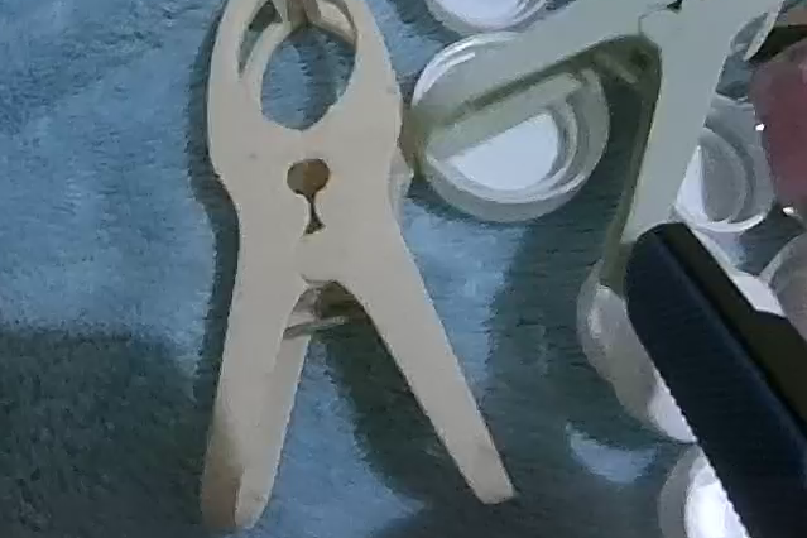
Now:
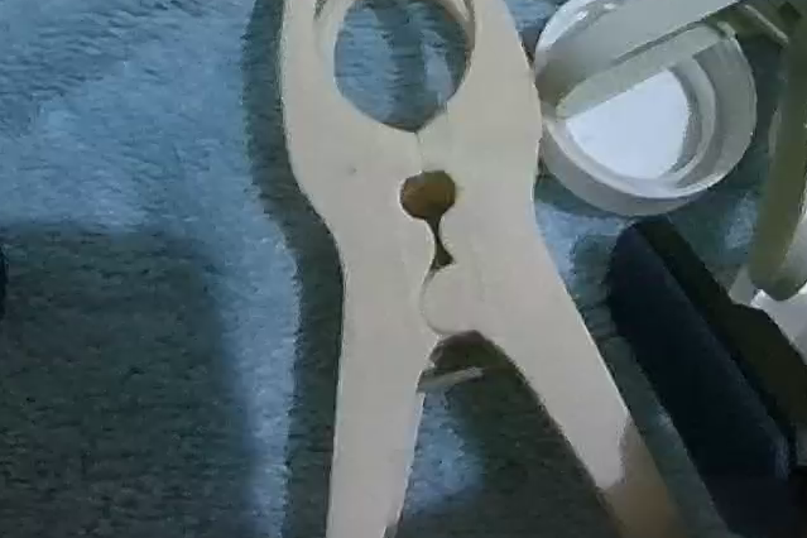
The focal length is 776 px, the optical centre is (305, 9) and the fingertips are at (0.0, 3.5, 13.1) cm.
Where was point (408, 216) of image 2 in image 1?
[291, 192]
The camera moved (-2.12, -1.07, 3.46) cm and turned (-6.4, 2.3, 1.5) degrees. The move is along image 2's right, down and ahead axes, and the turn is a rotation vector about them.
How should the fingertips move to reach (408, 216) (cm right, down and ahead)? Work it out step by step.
In image 1: (291, 192)
Lens distortion: small
Corrected for the turn = (291, 192) rotated by (6.4, -2.3, -1.5) degrees = (264, 103)
Shift in x = 264 - 408 = -144 px
Pixels from centre = 264 - 305 = -41 px
Depth = (focal length * move right - pixels from centre * move ahead) / shift = (776 * (-2.12) - (-41) * 3.46) / (-144) = (-1645.12 - (-141.86)) / (-144) = -1503.26 / (-144) = 10.4 cm
Right of the camera = (x - centre x) * depth / focal length = (408 - 305) * 10.4 / 776 = 1.4 cm
Down from the camera = (y - centre y) * depth / focal length = (216 - 9) * 10.4 / 776 = 2.8 cm
From the fingertips = (right, down, depth) - fingertips = (1.4, 2.8, 10.4) - (0.0, 3.5, 13.1) = (1.4, -0.7, -2.7) cm
Between the fingers? maybe
